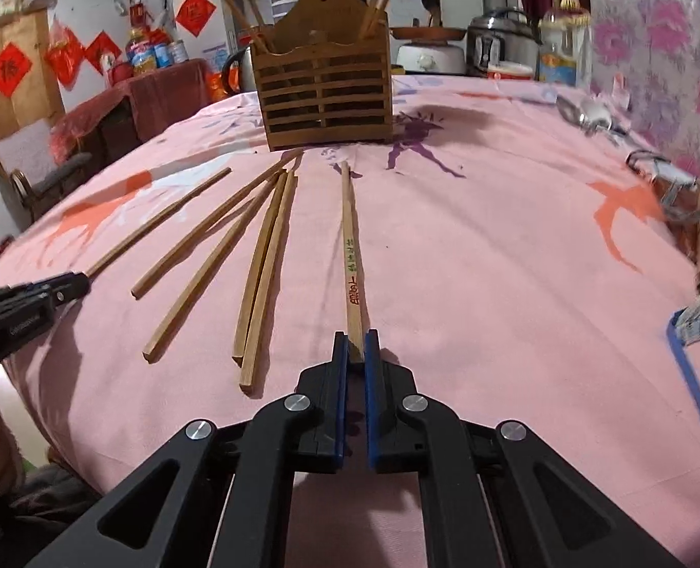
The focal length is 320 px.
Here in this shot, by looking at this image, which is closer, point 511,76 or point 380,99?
point 380,99

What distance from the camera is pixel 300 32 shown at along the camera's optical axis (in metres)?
0.276

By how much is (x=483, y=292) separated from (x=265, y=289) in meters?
0.109

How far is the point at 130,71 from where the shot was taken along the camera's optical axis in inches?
46.12

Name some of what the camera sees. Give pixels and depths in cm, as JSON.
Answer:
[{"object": "printed chopstick", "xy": [352, 251], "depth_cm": 17.6}, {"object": "slatted wooden holder", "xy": [324, 97], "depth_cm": 28.8}]

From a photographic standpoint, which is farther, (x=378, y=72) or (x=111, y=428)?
(x=378, y=72)

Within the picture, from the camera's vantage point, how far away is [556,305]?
0.129 metres

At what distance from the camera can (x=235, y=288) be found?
167 millimetres

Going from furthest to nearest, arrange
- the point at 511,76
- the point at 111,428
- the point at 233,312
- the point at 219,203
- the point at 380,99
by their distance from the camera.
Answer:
the point at 511,76 → the point at 380,99 → the point at 219,203 → the point at 233,312 → the point at 111,428

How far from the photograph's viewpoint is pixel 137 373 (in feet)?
0.414

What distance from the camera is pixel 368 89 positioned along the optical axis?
0.911 ft

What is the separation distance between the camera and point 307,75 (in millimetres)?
272

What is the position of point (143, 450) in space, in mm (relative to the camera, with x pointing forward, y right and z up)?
(96, -84, -70)

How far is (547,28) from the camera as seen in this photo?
0.500 meters

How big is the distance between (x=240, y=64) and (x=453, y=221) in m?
1.132

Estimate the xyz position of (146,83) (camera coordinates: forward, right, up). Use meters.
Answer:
(1.244, -1.180, 1.107)

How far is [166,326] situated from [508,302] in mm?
171

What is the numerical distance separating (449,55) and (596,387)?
970 millimetres
